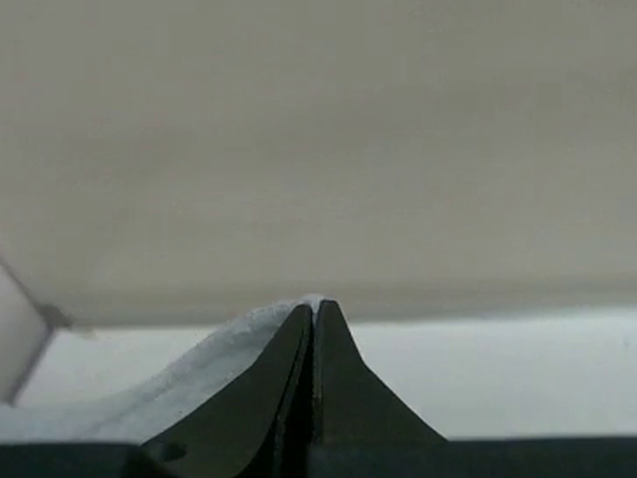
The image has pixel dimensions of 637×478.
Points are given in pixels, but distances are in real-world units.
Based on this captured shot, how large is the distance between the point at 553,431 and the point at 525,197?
230 mm

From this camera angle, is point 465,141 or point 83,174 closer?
point 465,141

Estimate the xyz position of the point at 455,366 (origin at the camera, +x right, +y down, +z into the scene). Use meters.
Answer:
(0.149, 0.138, 0.748)

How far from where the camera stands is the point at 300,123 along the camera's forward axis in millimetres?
687

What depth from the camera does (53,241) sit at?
935 mm

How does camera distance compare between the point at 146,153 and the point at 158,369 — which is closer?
the point at 146,153

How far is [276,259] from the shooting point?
0.849m

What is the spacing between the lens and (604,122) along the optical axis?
1.980ft

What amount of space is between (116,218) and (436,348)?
42.1cm

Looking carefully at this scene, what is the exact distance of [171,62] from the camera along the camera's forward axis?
0.670m

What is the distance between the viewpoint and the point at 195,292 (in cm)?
93.9

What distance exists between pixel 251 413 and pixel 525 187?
63.1 centimetres

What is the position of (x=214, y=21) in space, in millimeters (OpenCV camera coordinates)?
(-94, -196, 625)

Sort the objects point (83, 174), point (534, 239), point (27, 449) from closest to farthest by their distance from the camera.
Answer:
point (27, 449)
point (534, 239)
point (83, 174)

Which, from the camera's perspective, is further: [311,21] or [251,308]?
[251,308]

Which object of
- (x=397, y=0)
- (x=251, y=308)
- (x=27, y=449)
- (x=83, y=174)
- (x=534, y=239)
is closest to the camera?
(x=27, y=449)

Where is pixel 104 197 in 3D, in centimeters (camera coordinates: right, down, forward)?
(-25.9, -5.0, 84.3)

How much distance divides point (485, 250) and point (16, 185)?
1.892 feet

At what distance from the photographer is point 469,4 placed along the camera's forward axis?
554 millimetres

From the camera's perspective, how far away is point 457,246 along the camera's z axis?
760mm

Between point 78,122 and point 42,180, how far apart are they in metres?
0.126

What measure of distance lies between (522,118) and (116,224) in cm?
51.5

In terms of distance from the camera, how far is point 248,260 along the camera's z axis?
2.837 ft
